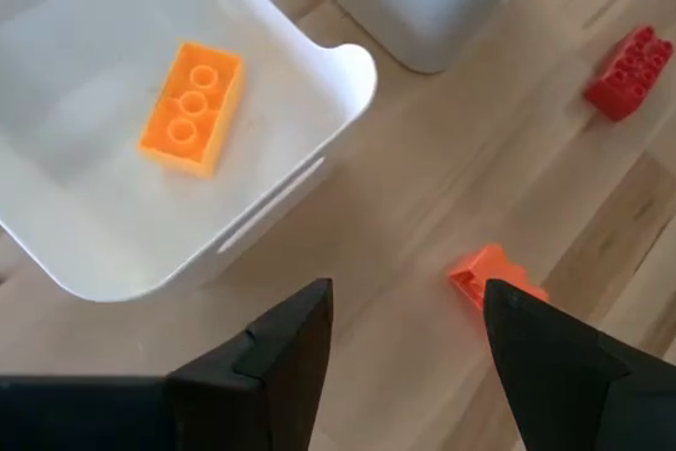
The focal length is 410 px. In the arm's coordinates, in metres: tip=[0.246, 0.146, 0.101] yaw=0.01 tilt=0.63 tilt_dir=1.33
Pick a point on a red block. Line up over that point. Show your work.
Red block: at (627, 72)
Where the gripper would land: (360, 319)
Error right in the image ~ 0.178 m
Error up in the image ~ 0.163 m
Image right, in the arm's axes = (cos(yaw), sin(yaw)) = (cos(0.01), sin(0.01)) = (1.000, 0.010)
Image up, in the arm's axes = (-sin(yaw), cos(yaw)) = (-0.010, 1.000)
Move = error right * image right + error up * image up = 0.178 * (1.000, 0.010) + 0.163 * (-0.010, 1.000) = (0.176, 0.165) m
Goal = tip + move = (0.246, 0.146) + (0.176, 0.165) = (0.422, 0.311) m
Length of the move = sqrt(0.176**2 + 0.165**2) = 0.241 m
Lined up before the move (within 0.02 m)? 0.241 >= 0.02, so no
